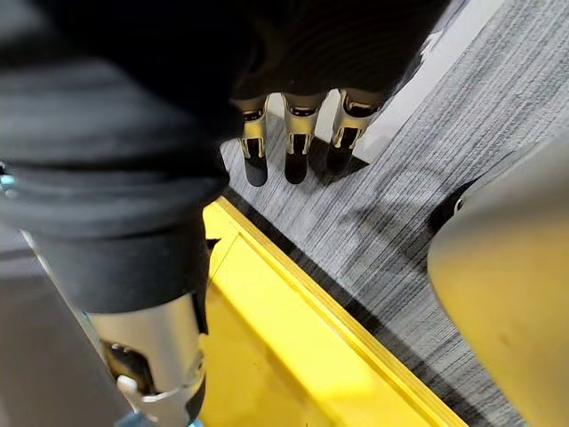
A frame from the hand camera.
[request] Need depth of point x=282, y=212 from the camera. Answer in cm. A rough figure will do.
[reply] 67cm
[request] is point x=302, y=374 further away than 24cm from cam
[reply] yes
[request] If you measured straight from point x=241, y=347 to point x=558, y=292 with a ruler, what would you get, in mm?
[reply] 524mm
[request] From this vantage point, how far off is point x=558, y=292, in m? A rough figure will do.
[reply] 0.08m
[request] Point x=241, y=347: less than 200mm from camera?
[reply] no
